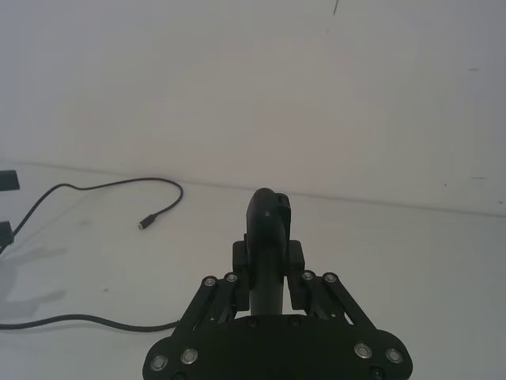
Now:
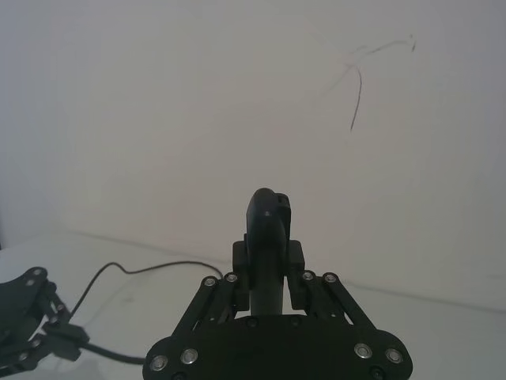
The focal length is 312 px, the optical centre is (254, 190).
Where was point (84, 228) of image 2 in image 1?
[26, 151]
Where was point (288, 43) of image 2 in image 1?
out of view
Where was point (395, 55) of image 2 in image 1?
out of view
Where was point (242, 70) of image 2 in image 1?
out of view
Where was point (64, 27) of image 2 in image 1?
out of view
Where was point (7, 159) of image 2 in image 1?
out of view
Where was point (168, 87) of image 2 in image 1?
out of view
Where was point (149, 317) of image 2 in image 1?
[108, 233]
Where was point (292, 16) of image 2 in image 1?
out of view
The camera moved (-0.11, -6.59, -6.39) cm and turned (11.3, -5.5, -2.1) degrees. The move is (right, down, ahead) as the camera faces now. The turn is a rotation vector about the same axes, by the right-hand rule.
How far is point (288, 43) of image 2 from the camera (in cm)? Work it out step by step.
Match in image 1: out of view, so can't triangulate
Depth ≈ 56.4 cm
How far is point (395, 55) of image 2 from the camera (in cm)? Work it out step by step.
Match in image 1: out of view, so can't triangulate
Depth ≈ 52.1 cm
